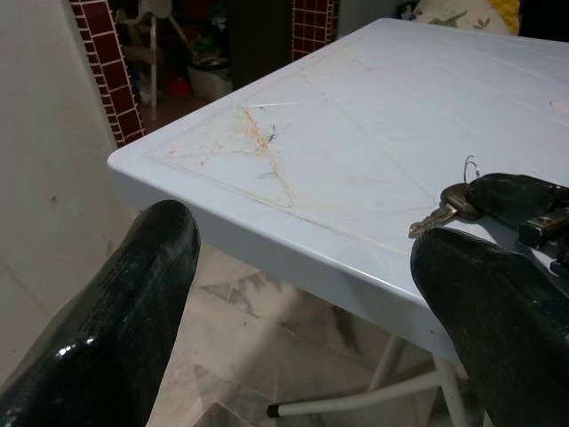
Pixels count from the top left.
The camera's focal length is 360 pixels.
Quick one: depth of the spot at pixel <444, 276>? About 8.8 centimetres
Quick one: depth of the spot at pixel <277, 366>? About 89.3 centimetres
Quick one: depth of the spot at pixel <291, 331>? About 96.0 centimetres
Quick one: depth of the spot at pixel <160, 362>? About 7.5 centimetres
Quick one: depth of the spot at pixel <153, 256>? About 7.1 centimetres
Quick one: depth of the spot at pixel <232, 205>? About 28.4 centimetres
